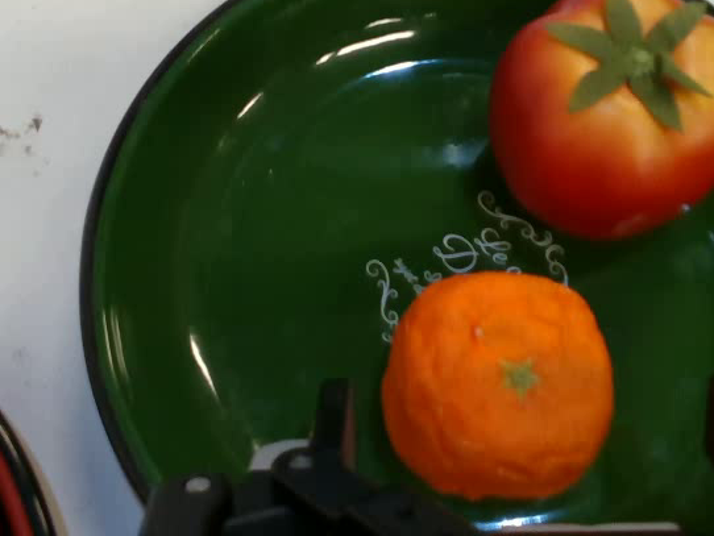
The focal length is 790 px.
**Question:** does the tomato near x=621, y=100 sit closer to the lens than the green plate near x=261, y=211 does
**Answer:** Yes.

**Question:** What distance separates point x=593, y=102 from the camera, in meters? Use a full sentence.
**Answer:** The range from the camera to point x=593, y=102 is 0.207 m.

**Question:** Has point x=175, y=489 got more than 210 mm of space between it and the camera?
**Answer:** No.

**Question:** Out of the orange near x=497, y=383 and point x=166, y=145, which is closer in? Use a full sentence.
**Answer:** Between the orange near x=497, y=383 and point x=166, y=145, the one closer to the camera is the orange near x=497, y=383.

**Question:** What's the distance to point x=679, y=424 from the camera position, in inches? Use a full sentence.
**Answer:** From where the picture was taken, point x=679, y=424 is about 9.3 in away.

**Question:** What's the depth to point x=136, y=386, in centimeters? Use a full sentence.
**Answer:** The estimated depth of point x=136, y=386 from the camera is 22.3 cm.

